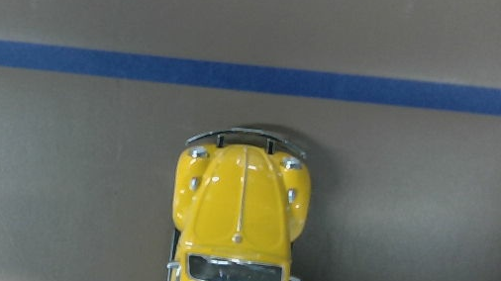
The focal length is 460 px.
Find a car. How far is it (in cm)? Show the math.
Pixel: (242, 191)
Endpoints: (167, 267), (289, 277)
Apparent span = √((289 - 167)² + (277 - 267)²) = 122 px
Actual span ≈ 4.0 cm
Distance from the camera = focal length · actual span / apparent span = 460 · 4.0 / 122 = 15.1 cm
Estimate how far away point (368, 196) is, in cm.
17.9
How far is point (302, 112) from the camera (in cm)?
17.8
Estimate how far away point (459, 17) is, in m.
0.17
